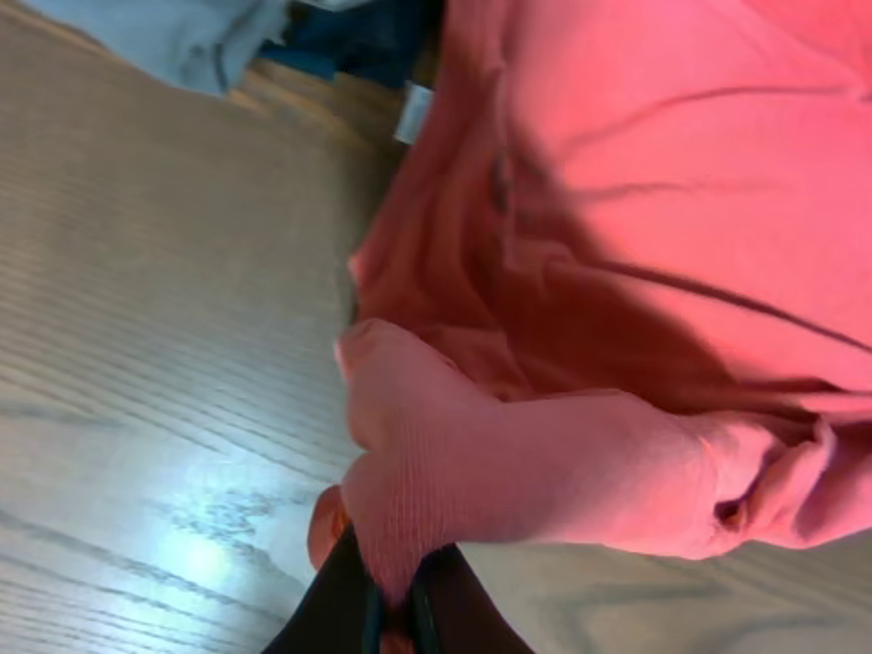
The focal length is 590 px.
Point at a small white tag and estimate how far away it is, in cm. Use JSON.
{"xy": [420, 93], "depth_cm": 32.1}
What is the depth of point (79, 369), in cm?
30.7
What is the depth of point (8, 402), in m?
0.303
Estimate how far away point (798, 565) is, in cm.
36.3
